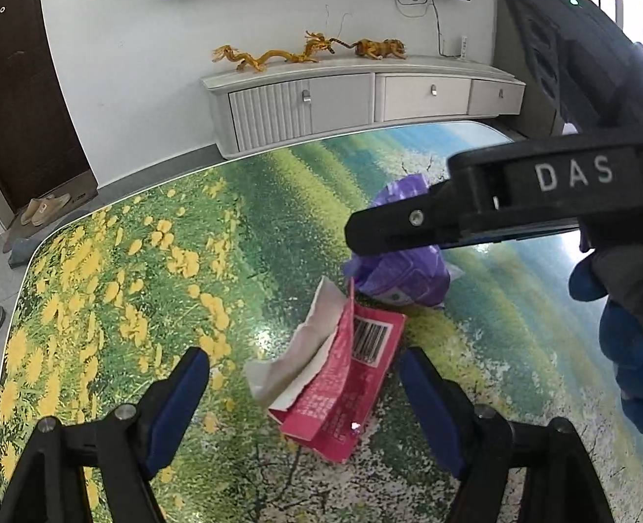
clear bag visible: NO.
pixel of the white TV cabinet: (359, 95)
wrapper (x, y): (408, 272)
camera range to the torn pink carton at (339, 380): 10.2 cm.
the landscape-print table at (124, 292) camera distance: 17.1 cm.
